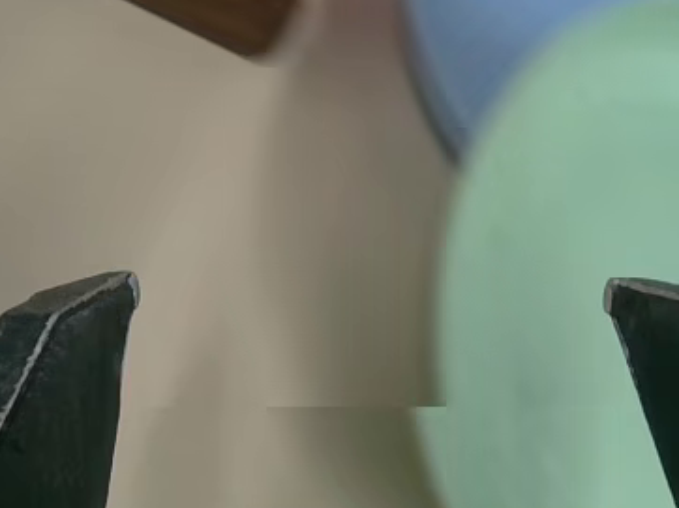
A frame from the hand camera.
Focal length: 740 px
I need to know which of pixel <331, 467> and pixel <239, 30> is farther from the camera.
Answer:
Pixel <239, 30>.
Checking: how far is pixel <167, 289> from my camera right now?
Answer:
Approx. 181 millimeters.
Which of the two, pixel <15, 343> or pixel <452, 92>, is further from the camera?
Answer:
Pixel <452, 92>.
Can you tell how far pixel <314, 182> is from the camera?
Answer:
Approx. 215 millimeters.
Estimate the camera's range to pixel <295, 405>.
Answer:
Approx. 184 millimeters.
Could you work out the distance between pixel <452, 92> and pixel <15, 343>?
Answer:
Approx. 190 millimeters.
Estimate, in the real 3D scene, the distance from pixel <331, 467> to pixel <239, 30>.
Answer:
Approx. 128 millimeters.
